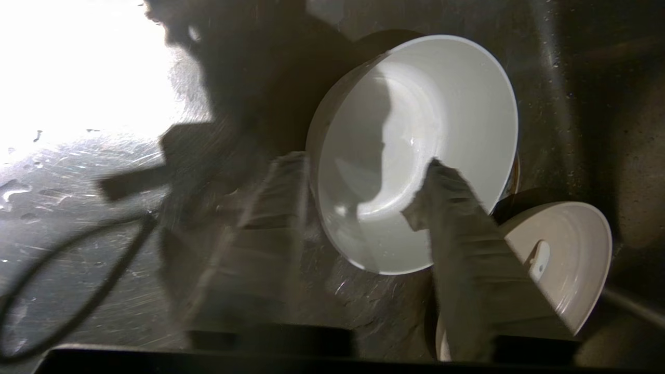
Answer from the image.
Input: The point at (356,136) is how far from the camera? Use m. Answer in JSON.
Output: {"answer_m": 0.205}
